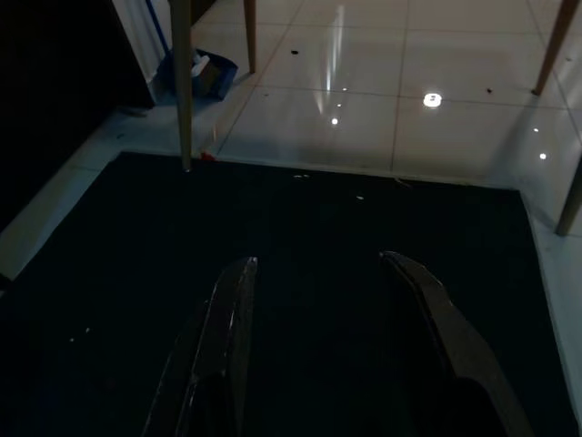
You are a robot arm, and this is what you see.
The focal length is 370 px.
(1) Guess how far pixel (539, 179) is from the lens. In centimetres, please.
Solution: 104.8 cm
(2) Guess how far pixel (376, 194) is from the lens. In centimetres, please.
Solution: 105.4 cm
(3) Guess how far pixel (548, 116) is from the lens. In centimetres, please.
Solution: 122.4 cm
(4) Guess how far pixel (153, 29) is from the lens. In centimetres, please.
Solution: 136.0 cm
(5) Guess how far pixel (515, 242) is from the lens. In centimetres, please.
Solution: 92.2 cm
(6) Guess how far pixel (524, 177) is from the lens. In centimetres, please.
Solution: 105.7 cm
